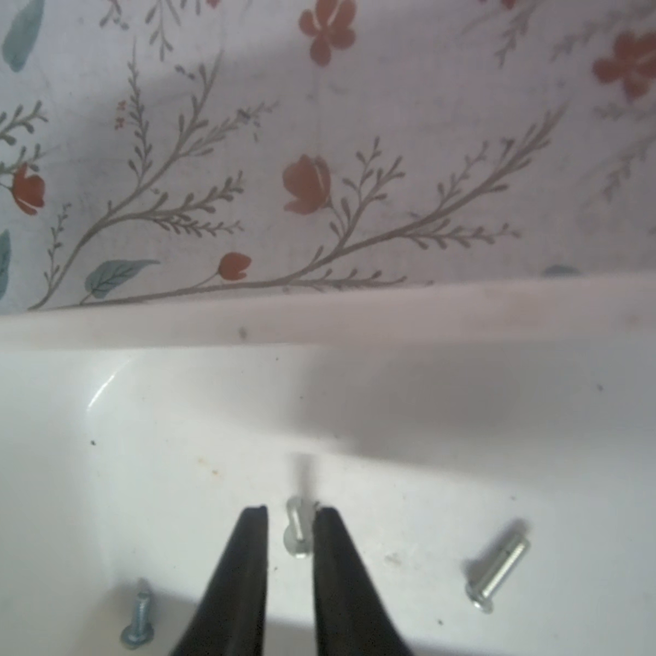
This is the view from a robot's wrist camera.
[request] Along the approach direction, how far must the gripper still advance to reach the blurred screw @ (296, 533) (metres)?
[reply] 0.017 metres.
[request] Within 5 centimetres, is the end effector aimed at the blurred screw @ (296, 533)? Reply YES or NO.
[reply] YES.
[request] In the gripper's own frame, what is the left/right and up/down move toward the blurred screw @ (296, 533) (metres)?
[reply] 0.002 metres right, then 0.025 metres down.
